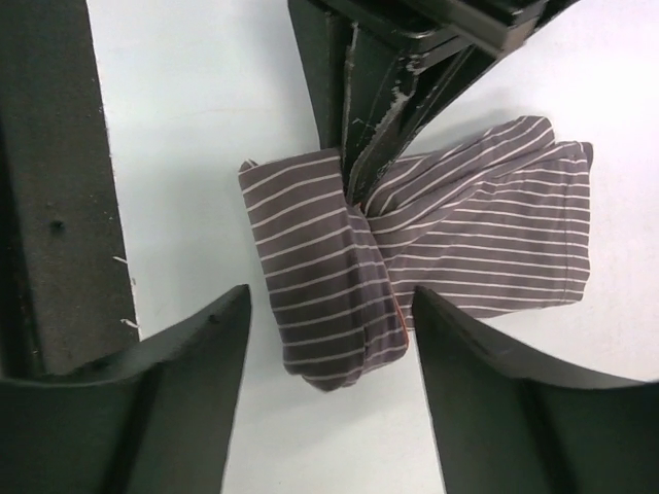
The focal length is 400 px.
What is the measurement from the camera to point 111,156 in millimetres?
162

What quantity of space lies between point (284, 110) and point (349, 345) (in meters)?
0.114

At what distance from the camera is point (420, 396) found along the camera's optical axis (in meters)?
0.225

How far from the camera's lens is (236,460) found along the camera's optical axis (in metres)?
0.182

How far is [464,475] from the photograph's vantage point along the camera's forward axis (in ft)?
0.301

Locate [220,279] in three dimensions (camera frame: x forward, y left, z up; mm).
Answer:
(180, 49, -14)

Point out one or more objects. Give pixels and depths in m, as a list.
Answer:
- underwear [443,242]: 0.210 m

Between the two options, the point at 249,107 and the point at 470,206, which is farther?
the point at 470,206

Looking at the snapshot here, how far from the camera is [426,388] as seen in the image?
0.128 metres

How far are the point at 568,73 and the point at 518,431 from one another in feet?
0.968

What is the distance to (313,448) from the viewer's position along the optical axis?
0.198 m

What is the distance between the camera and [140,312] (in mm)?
166

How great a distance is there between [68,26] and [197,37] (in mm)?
49

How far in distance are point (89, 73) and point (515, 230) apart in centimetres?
22.3

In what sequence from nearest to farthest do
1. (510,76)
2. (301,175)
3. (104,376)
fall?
(104,376), (301,175), (510,76)

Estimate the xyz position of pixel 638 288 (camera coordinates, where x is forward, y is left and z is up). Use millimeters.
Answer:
(311, -242, -32)

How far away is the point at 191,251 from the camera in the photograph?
17.5cm

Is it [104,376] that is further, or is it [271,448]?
[271,448]
